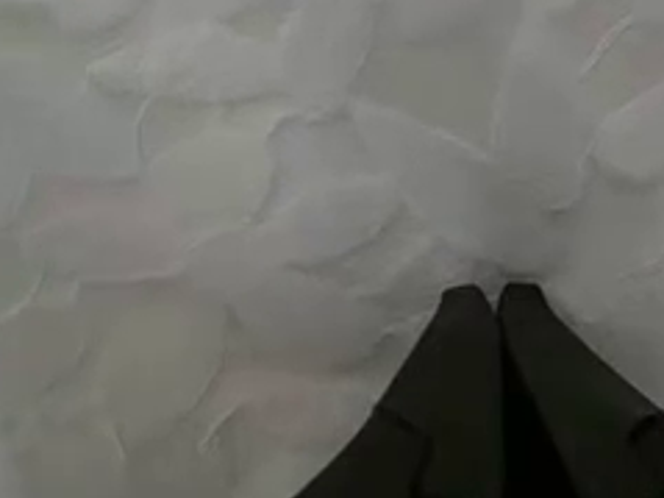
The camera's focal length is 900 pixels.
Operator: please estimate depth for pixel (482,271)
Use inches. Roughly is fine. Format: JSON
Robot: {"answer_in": 4}
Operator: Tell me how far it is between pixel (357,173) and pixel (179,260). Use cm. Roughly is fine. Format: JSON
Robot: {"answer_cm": 2}
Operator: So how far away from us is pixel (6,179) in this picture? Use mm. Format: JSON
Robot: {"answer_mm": 109}
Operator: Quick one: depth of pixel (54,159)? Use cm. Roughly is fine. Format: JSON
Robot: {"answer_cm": 11}
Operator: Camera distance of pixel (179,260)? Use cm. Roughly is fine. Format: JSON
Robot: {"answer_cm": 11}
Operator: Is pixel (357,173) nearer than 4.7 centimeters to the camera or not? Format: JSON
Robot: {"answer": false}
